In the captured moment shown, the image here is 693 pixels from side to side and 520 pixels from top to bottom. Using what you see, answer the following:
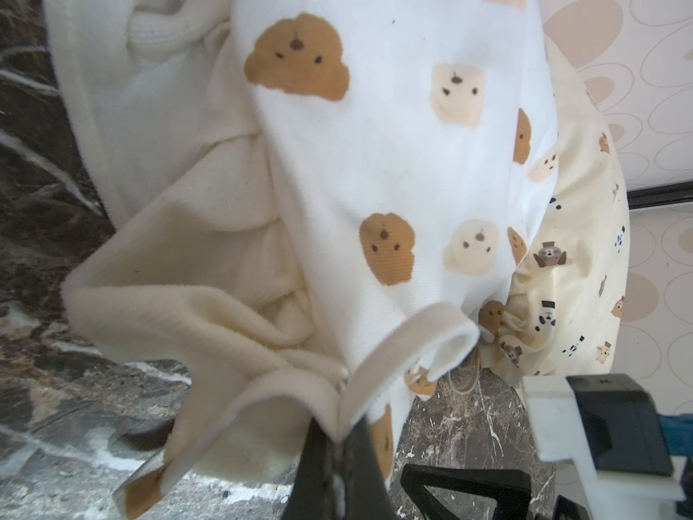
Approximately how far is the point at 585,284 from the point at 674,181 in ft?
1.924

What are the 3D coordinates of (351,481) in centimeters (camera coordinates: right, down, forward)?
(0.1, 4.7, 6.7)

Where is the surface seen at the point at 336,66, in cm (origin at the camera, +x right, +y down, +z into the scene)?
(-0.4, -7.7, 12.3)

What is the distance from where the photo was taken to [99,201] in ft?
0.463

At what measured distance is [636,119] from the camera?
548 mm

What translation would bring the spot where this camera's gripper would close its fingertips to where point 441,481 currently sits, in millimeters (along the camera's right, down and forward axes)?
(67, 90, 105)

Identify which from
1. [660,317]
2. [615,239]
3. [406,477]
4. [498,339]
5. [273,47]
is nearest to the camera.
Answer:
[273,47]

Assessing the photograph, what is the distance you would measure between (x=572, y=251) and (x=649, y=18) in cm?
36.8

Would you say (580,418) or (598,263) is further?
(598,263)

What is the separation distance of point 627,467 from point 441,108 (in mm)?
170

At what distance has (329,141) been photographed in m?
0.124

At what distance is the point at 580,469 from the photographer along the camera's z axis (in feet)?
0.419

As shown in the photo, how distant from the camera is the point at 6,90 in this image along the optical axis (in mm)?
121

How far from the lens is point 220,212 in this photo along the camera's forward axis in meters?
0.125

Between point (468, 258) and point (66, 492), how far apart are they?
0.229 meters

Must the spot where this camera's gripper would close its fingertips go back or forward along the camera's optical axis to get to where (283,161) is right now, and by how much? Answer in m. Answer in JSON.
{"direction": "forward", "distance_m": 0.022}

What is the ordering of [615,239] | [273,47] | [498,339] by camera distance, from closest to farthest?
[273,47] < [498,339] < [615,239]

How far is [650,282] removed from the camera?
2.088ft

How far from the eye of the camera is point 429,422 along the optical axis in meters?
0.312

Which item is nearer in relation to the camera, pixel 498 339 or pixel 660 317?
pixel 498 339

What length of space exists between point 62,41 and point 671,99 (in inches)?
30.83

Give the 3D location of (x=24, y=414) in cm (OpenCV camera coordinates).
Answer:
(-14.0, 6.3, 12.1)

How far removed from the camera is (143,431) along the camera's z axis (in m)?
0.148

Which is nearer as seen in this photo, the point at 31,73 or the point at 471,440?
the point at 31,73

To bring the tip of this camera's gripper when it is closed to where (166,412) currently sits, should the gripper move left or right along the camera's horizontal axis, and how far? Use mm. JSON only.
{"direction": "left", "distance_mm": 95}

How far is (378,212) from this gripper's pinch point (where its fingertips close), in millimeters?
83
